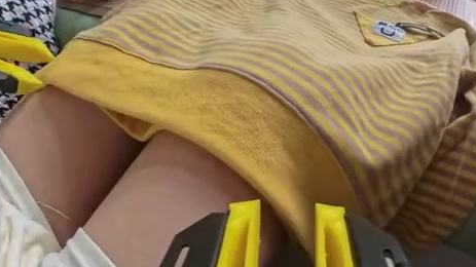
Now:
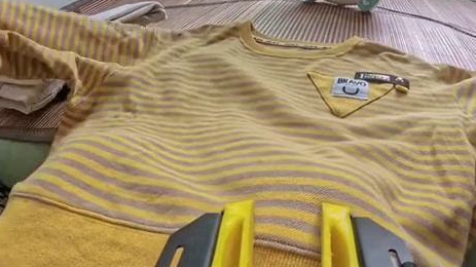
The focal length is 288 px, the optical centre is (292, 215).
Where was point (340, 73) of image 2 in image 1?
[383, 18]
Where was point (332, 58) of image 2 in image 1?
[381, 6]
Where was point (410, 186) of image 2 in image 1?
[405, 108]
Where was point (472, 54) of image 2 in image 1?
out of view
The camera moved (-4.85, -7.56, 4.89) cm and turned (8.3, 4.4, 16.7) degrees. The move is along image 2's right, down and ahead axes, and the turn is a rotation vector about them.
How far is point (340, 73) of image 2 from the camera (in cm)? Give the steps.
In image 1: (383, 18)
Lens distortion: too large to triangulate
Estimated depth ≈ 44.6 cm
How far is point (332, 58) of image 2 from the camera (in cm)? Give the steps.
In image 1: (381, 6)
Lens distortion: too large to triangulate
Estimated depth ≈ 47.8 cm
